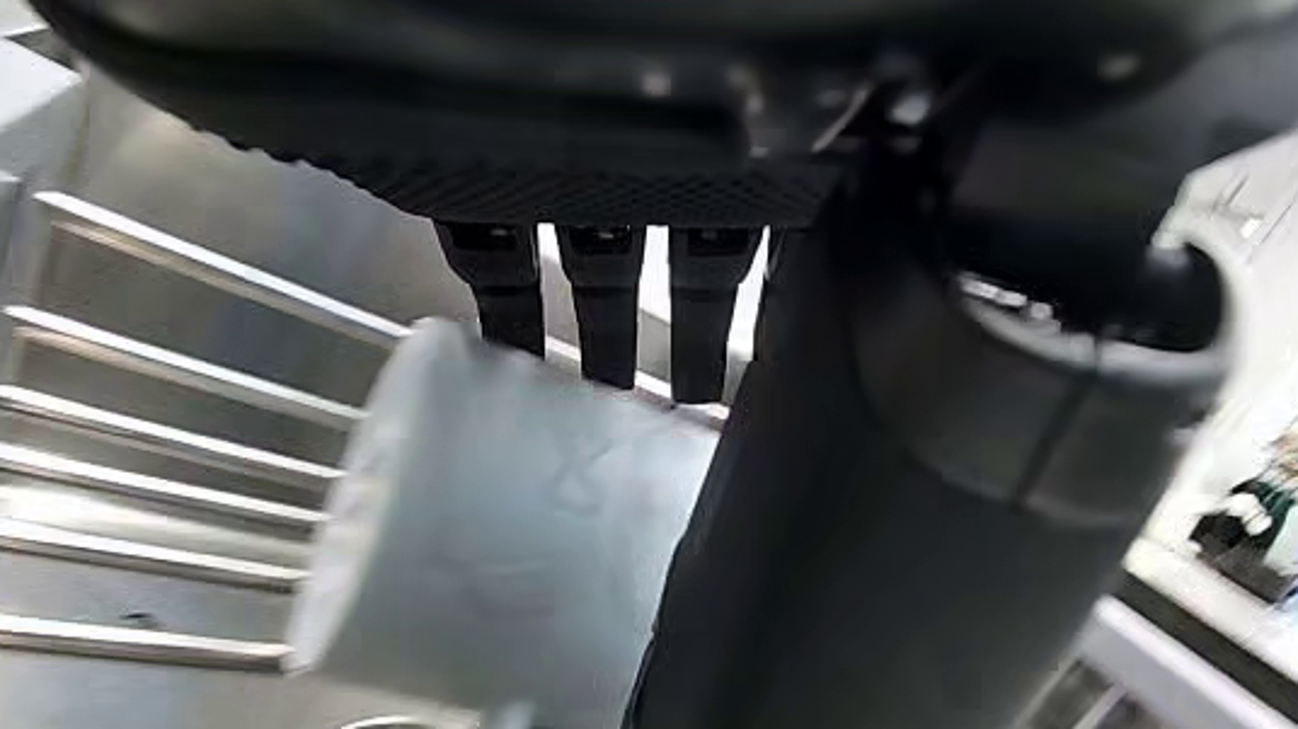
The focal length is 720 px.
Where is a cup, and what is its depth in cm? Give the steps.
Location: (500, 546)
Endpoints: (441, 702), (556, 367)
Apparent size = √((556 − 441)² + (702 − 367)²) = 354 px
True size ≈ 5.5 cm
Distance from the camera = focal length × true size / apparent size = 720 × 5.5 / 354 = 11.2 cm
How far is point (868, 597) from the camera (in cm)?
5.1
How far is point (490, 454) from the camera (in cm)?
11.0
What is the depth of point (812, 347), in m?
0.05
